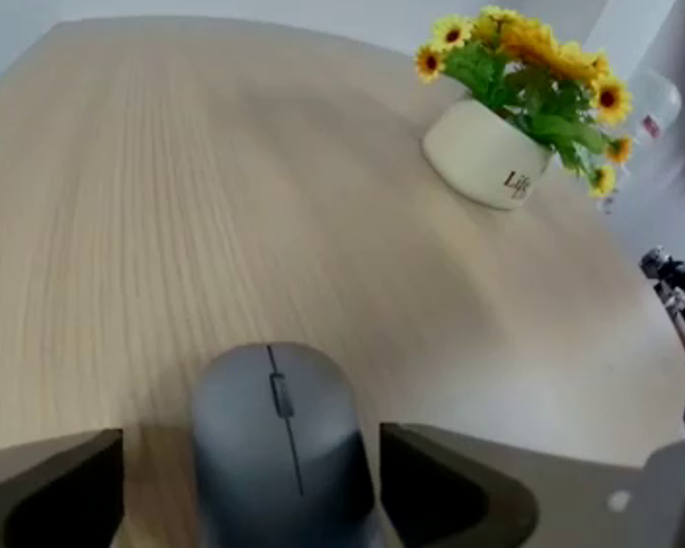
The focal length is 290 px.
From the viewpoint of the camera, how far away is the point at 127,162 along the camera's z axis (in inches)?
6.13

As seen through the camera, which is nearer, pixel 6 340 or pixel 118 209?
pixel 6 340

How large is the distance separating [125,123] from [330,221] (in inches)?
7.20

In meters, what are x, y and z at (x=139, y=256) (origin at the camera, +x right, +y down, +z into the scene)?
(-0.098, -0.010, 0.121)

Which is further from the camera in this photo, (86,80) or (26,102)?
(86,80)

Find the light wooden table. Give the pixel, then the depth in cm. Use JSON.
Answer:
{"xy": [102, 225], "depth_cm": 12.1}

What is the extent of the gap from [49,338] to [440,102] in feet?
2.08

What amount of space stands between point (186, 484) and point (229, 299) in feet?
0.27

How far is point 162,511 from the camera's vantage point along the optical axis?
0.226ft

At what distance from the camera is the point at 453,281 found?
0.673 ft

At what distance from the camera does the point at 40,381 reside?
6.9 cm

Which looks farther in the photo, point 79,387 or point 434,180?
point 434,180

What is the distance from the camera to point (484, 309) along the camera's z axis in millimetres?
203

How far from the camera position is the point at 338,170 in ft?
0.77

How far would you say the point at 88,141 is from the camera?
154mm

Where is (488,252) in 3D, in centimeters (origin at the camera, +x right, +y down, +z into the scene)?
(12.1, -1.8, 25.0)

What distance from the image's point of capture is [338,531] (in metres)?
0.08

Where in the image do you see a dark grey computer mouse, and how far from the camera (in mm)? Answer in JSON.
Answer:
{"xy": [285, 496], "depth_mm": 81}

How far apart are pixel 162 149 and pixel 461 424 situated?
0.25 meters
